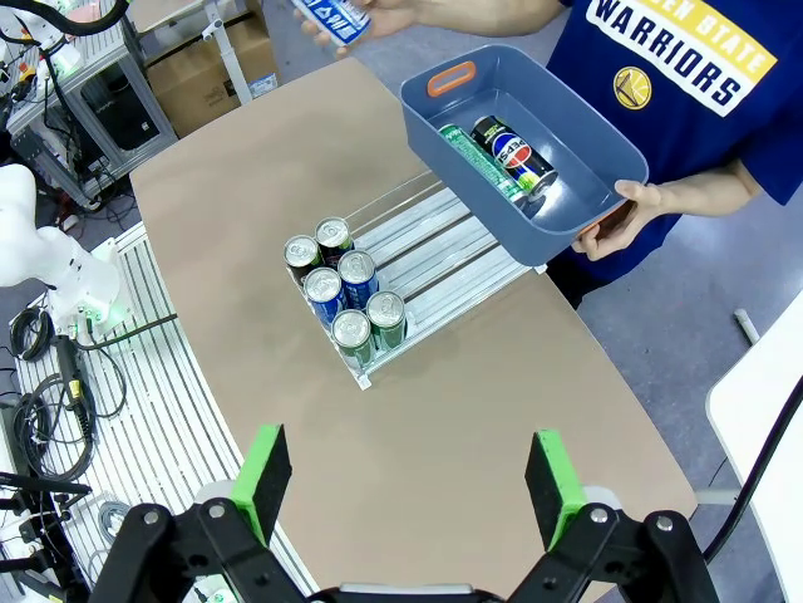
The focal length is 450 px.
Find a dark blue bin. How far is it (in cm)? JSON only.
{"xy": [494, 81], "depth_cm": 58.1}
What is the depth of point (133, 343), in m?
0.876
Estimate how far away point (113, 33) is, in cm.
131.6
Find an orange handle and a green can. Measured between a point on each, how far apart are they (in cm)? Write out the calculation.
Orange handle: at (456, 76), depth ~ 54.4 cm
Green can: at (349, 327), depth ~ 58.9 cm
Offset across the image ~ 36.3 cm
Depth offset = 58.9 - 54.4 = 4.5 cm
Distance = sqrt(offset across the image**2 + depth offset**2) = sqrt(36.3**2 + 4.5**2) = 36.6 cm
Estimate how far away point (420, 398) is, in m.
0.695
